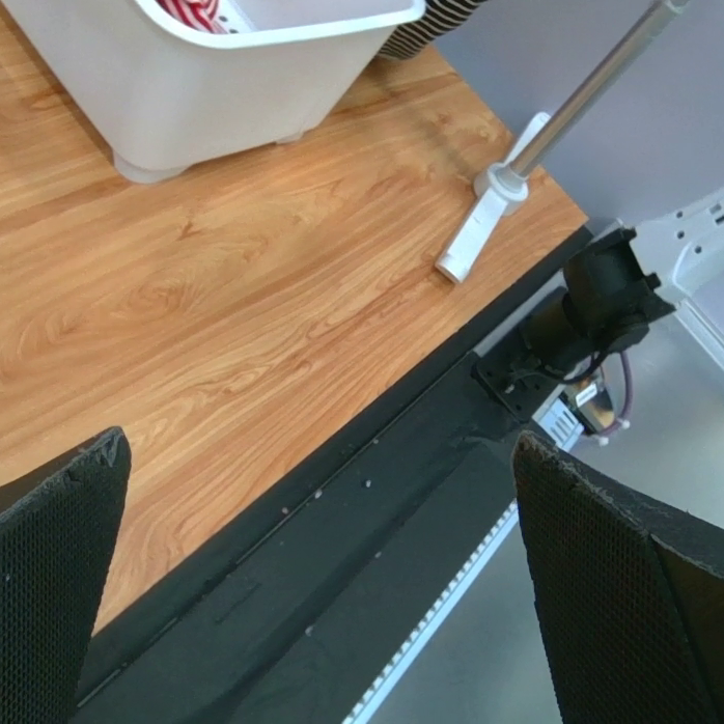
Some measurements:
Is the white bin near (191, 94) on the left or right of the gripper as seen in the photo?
Left, that's it.
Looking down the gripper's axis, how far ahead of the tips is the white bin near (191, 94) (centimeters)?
Close to 35.2 cm.
